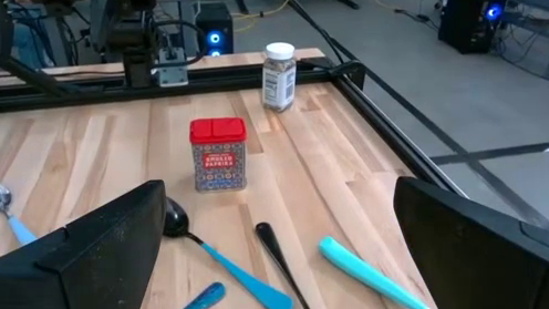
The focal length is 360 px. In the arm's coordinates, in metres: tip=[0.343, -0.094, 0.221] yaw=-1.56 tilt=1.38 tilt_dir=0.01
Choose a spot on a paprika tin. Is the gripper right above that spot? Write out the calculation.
Paprika tin: pixel (218, 134)
Going straight down, the gripper lands: below the picture
Error right in the picture ≈ -0.057 m
Error up in the picture ≈ 0.272 m
Picture right, in the arm's axes = (cos(yaw), sin(yaw)) = (cos(-1.56), sin(-1.56)) = (0.011, -1.000)
Picture up, in the arm's axes = (-sin(yaw), cos(yaw)) = (1.000, 0.011)
Move = error right × picture right + error up × picture up = -0.057 × (0.011, -1.000) + 0.272 × (1.000, 0.011) = (0.271, 0.060) m
New position = tip + move = (0.343, -0.094) + (0.271, 0.060) = (0.614, -0.034) m
Distance to move = √(0.271² + 0.060²) = 0.278 m
Lined up (within 0.02 m)? 0.278 ≥ 0.02, so no
